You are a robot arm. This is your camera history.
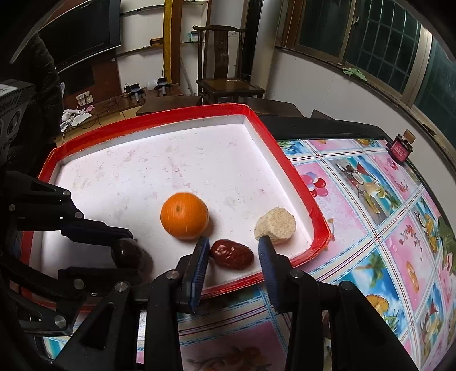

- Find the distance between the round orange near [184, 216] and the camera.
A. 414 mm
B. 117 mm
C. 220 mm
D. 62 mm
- B
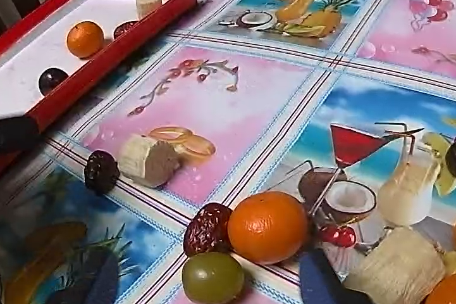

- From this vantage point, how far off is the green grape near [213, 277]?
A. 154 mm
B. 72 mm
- A
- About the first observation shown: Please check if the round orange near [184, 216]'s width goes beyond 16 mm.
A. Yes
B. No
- A
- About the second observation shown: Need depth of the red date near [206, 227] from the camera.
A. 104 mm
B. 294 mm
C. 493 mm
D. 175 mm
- D
